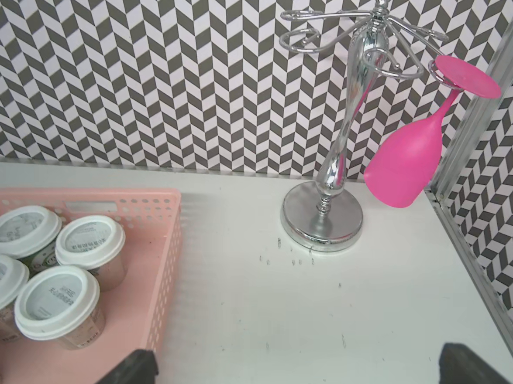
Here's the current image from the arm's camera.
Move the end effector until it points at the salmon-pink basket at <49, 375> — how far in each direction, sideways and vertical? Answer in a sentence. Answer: You'd go 25.3 cm to the left and 22.1 cm down.
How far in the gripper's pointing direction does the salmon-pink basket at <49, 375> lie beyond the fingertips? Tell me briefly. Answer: Close to 13.6 cm.
